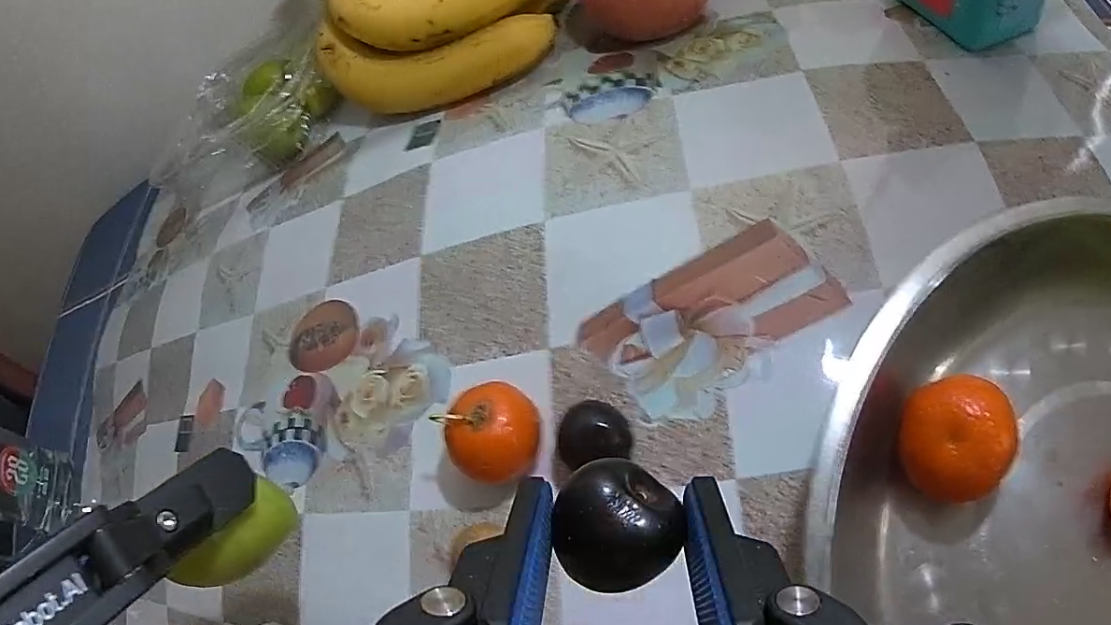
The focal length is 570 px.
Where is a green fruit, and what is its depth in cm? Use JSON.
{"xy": [268, 520], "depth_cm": 13.8}
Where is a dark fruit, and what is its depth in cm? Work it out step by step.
Pixel: (616, 524)
Edges: (563, 487), (663, 570)
Size in pixels = sqrt((663 - 563)**2 + (570 - 487)**2) = 130 px
Real size ~ 2.7 cm
Distance from the camera = focal length * real size / size in pixels = 570 * 2.7 / 130 = 11.8 cm
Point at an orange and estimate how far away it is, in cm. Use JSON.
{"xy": [959, 428], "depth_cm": 14.0}
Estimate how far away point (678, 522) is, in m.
0.11
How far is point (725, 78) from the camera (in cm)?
25.4
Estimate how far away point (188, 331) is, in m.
0.32
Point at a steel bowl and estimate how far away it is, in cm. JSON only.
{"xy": [1062, 301], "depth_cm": 16.3}
